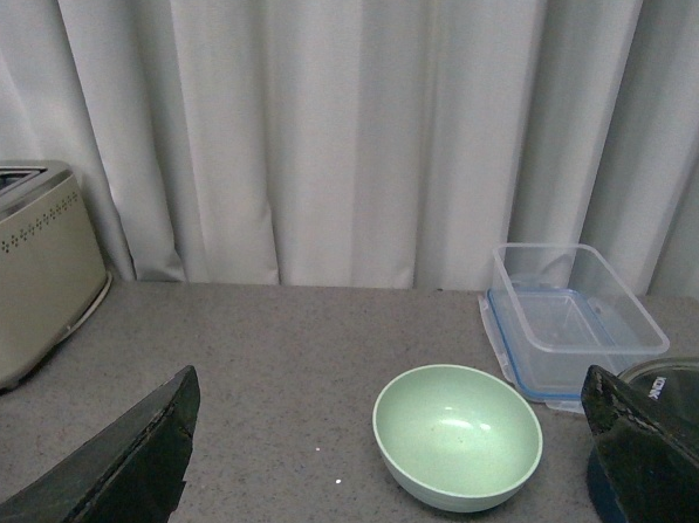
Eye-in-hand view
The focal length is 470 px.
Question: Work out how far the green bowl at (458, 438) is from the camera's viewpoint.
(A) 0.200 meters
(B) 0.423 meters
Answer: (B) 0.423 meters

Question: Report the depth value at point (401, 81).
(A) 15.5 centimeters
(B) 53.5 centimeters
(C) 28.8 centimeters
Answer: (B) 53.5 centimeters

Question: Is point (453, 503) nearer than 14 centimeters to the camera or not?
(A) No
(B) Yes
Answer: (A) No

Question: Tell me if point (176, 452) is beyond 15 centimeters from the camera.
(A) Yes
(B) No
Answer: (B) No

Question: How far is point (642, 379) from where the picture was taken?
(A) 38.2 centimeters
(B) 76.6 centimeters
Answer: (A) 38.2 centimeters

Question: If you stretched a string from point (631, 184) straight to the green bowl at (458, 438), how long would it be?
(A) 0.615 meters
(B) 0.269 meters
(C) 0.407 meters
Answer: (C) 0.407 meters

